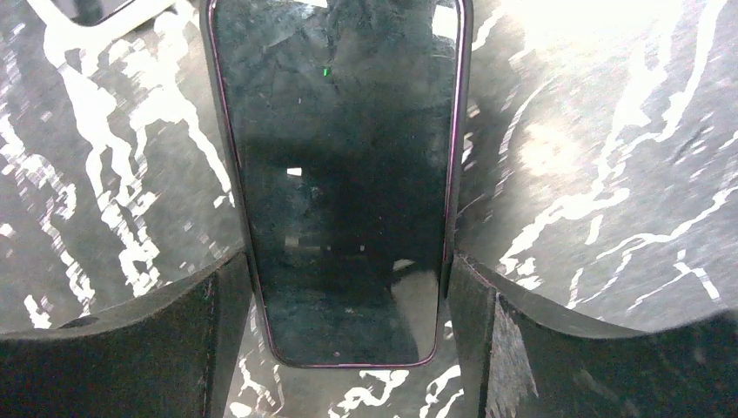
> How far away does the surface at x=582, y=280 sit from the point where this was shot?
15.2 cm
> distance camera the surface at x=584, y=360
5.4 cm
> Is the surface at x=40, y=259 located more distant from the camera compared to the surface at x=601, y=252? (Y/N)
Y
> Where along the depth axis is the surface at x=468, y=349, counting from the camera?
11.4 cm
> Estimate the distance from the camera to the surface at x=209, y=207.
16.6 cm
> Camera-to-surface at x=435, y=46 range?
10.1 cm
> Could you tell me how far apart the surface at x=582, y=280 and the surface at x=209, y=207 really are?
16.0 cm
